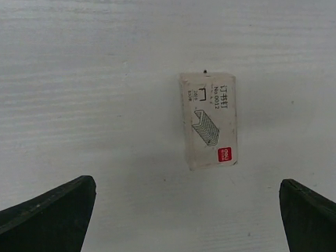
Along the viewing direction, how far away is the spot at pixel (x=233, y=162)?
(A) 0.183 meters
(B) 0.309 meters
(A) 0.183 meters
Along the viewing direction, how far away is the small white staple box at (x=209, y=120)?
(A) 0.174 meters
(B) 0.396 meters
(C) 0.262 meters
(A) 0.174 meters
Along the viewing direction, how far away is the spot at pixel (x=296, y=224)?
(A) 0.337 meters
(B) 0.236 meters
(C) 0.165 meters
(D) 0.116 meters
(D) 0.116 meters
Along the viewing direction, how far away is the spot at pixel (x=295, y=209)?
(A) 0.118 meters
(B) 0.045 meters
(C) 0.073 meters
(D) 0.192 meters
(A) 0.118 meters
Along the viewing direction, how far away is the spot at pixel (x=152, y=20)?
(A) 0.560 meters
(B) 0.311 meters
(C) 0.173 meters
(C) 0.173 meters
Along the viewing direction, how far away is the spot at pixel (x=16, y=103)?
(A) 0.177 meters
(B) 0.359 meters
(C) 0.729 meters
(A) 0.177 meters
